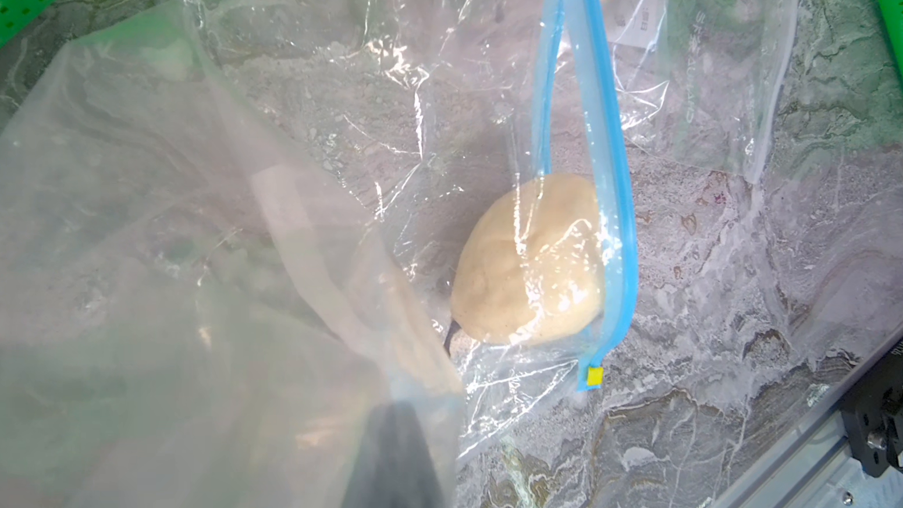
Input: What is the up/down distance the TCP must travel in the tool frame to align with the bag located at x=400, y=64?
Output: Just 0.053 metres up.
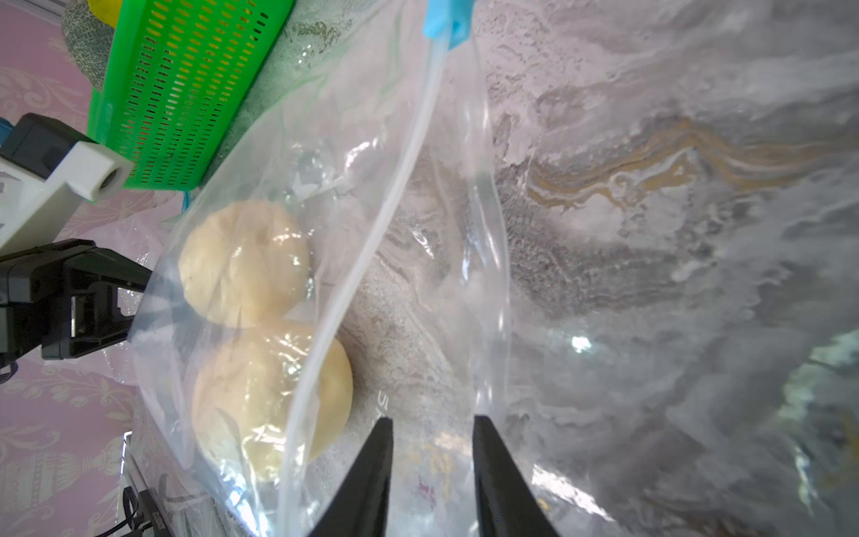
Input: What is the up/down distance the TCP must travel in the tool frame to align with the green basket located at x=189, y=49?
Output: Just 0.125 metres up.
